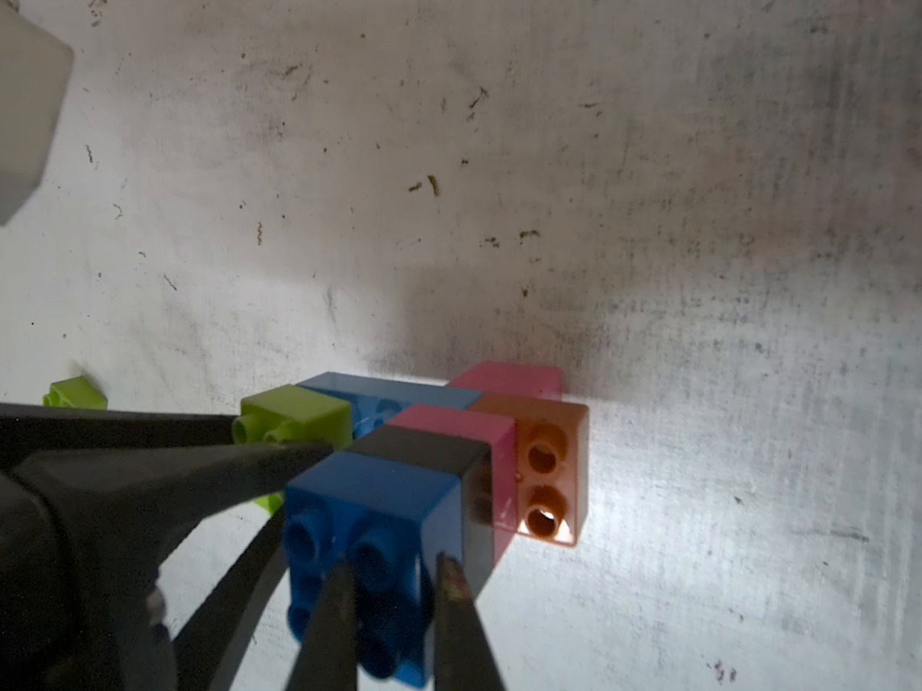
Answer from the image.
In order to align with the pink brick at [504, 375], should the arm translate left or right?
right

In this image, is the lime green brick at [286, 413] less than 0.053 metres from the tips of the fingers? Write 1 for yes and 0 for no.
0

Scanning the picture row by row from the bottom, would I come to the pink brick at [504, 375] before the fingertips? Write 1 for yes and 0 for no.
0

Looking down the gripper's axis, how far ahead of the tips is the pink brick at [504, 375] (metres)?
approximately 0.095 metres

